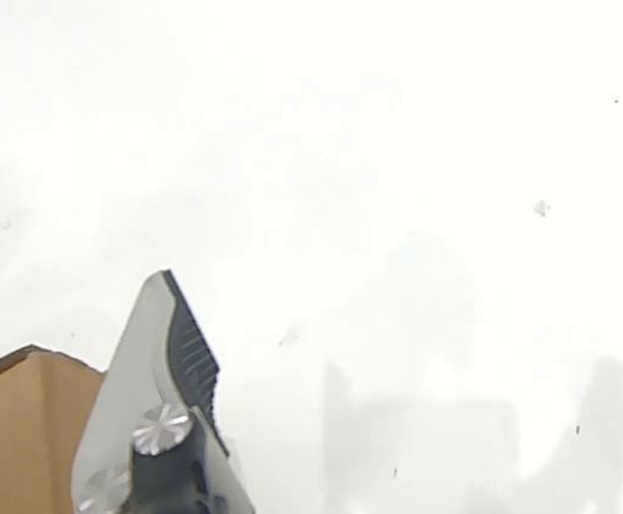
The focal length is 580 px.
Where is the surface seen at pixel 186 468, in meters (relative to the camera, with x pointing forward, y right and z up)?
(0.087, -0.016, -0.030)

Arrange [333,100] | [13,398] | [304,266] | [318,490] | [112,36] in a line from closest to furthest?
[13,398] → [318,490] → [304,266] → [333,100] → [112,36]

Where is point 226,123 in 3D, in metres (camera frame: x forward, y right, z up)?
(0.343, -0.043, 0.076)

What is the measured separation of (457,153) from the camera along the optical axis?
297 mm

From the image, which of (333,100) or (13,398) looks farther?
(333,100)

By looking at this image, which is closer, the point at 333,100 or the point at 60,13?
the point at 333,100

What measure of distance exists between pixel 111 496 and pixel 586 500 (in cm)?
19.6

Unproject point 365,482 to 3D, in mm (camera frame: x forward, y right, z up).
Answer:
(240, 25, -93)

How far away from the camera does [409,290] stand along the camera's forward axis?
271 mm

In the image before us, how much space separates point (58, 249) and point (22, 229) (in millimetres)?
28

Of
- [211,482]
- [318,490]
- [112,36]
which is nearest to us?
[211,482]

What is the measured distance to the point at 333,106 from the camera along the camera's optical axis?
1.082ft

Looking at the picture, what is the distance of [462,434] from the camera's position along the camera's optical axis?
237 millimetres

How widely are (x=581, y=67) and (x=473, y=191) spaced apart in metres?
0.10

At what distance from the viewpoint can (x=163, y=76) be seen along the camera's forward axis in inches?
14.59

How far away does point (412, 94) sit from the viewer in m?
0.32

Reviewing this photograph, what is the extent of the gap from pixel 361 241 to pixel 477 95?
109mm

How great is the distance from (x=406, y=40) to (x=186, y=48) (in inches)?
5.41

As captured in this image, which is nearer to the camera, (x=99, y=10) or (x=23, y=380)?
(x=23, y=380)

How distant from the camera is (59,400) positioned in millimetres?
201

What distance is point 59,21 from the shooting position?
41.6cm

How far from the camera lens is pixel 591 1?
319mm

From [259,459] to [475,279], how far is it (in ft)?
0.41
